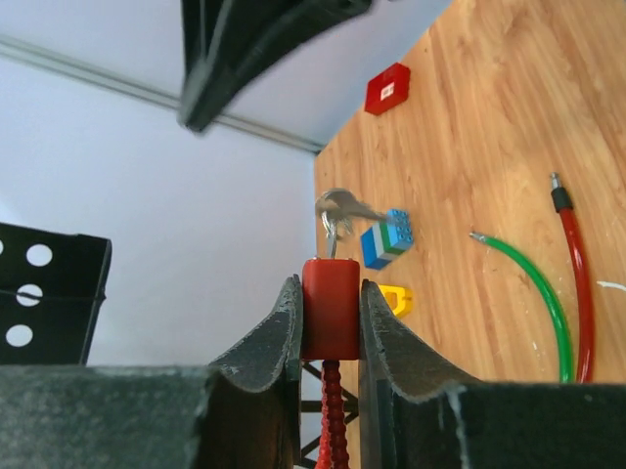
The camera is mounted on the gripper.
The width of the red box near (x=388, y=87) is 0.108 metres.
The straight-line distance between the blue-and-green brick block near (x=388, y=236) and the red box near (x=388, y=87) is 0.301 metres.
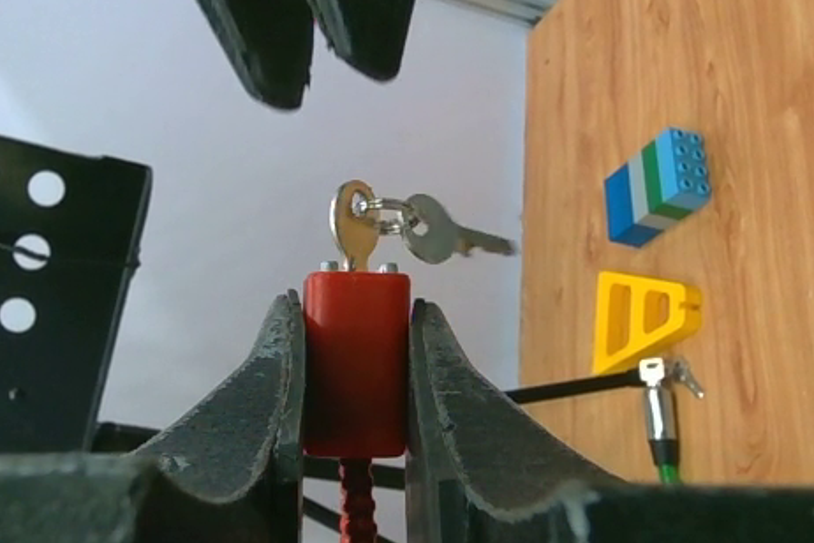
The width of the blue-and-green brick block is 0.068 metres.
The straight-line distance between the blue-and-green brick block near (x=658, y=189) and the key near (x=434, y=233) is 0.527 metres.
